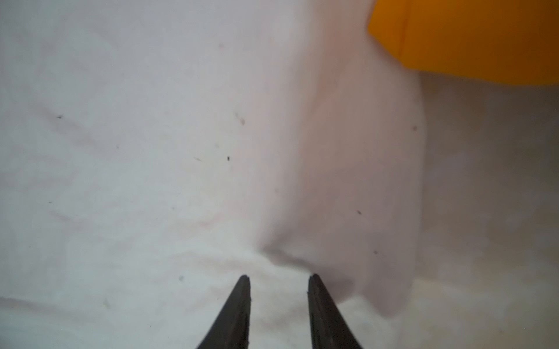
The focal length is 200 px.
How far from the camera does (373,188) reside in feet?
0.295

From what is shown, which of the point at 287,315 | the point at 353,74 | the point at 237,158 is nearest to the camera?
the point at 353,74

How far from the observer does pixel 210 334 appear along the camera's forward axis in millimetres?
61

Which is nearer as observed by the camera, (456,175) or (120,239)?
(456,175)

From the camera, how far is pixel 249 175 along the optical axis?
4.02 inches

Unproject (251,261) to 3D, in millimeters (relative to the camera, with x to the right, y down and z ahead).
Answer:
(-16, 49, 118)

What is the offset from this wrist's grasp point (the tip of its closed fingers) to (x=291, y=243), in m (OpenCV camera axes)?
(0.009, -0.014, 0.014)

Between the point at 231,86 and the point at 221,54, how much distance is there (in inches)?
0.52

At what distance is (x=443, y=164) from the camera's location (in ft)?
0.263

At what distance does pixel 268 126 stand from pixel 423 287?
106mm

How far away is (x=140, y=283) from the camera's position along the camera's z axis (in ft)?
0.483

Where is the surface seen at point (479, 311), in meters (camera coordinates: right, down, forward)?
(0.095, 0.061, 0.092)

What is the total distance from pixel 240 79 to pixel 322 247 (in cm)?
8.9

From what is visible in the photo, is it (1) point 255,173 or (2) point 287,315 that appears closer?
(1) point 255,173

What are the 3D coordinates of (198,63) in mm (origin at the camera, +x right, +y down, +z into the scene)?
(-38, -49, 92)

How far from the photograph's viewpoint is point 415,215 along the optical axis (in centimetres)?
8.8

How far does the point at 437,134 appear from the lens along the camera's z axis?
0.255 feet

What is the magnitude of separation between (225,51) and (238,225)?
3.28 inches

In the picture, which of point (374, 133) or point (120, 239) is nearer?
point (374, 133)

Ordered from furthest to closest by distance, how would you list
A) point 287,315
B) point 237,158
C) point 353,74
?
point 287,315 → point 237,158 → point 353,74

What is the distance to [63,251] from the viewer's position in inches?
6.48

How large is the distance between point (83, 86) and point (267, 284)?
0.155 meters

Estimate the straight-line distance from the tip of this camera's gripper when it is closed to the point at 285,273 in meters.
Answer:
0.022

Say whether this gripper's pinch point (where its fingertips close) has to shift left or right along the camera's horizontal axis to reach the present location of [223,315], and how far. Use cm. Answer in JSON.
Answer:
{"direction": "left", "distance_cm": 1.8}

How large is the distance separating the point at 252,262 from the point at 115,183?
0.101 meters

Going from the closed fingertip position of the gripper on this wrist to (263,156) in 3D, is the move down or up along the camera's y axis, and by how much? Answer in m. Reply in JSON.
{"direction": "up", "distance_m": 0.059}

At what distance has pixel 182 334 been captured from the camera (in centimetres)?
15.2
